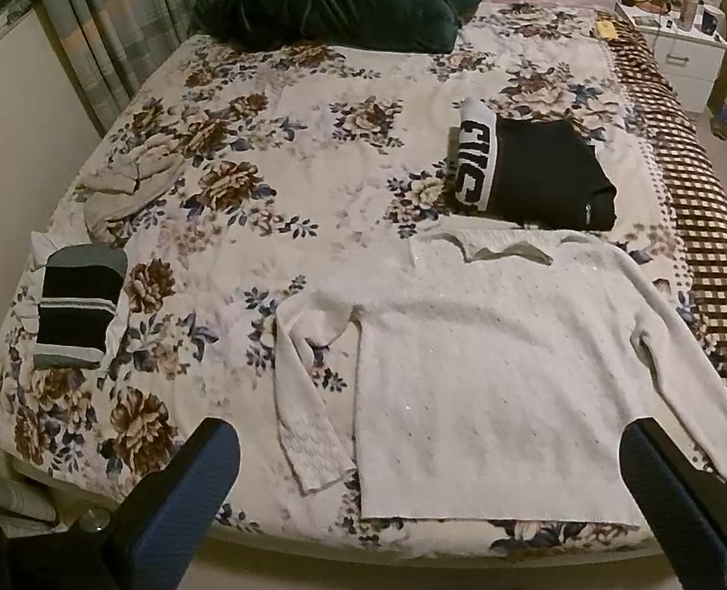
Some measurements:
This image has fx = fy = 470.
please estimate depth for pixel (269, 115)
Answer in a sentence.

It's 1137 millimetres away.

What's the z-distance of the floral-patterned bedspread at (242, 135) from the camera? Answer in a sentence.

It's about 1113 millimetres away.

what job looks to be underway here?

folding clothes

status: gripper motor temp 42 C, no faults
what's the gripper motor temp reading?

The gripper motor is at 42 C.

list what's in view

bed with floral cover, cream sweater, folded clothes, checked fabric, curtain, white drawers, gripper fingers

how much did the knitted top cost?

Can't tell its price from a photo.

